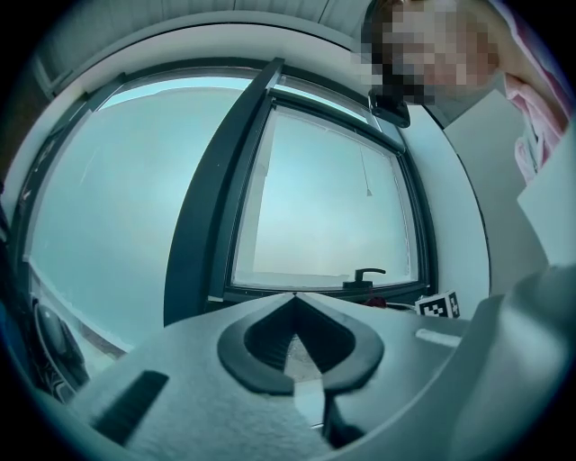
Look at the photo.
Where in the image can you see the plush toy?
No plush toy in this image
Distance from the handle at (358, 274) to the point at (214, 219)? A rough figure will do. Don't use digits.
Forty-four centimetres
